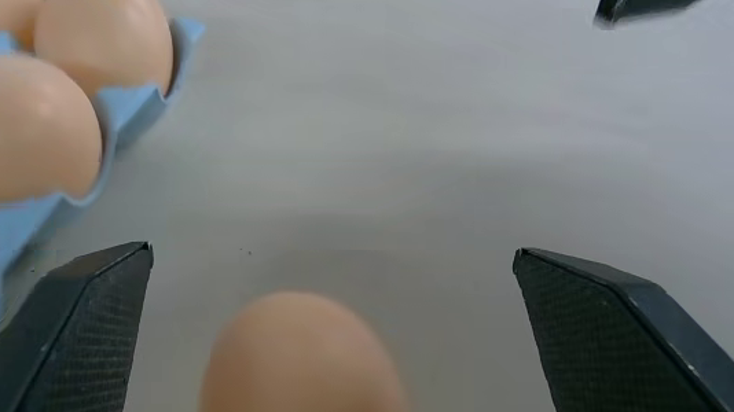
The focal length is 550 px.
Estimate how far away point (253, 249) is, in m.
0.150
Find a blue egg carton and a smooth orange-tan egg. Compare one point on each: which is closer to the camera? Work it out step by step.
Blue egg carton: pixel (0, 234), depth ~ 12.3 cm
Smooth orange-tan egg: pixel (101, 25), depth ~ 15.4 cm
Depths: 12.3 < 15.4
Answer: blue egg carton
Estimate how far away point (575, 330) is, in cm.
8.2
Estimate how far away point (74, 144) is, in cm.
13.1
